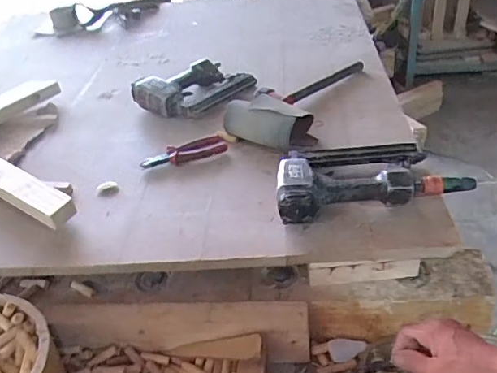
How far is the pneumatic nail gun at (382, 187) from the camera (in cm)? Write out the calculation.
Opposite edges: (278, 166), (474, 189)
Actual size ≈ 30.7 cm
Size in the image = √((474 - 278)² + (189 - 166)²) = 197 px
Focal length ≈ 470 px
Distance = focal length × actual size / size in the image = 470 × 30.7 / 197 = 73.2 cm
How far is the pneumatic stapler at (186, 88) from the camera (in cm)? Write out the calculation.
Opposite edges: (140, 107), (248, 73)
Actual size ≈ 25.1 cm
Size in the image = √((248 - 140)² + (107 - 73)²) = 113 px
Distance = focal length × actual size / size in the image = 470 × 25.1 / 113 = 104.4 cm
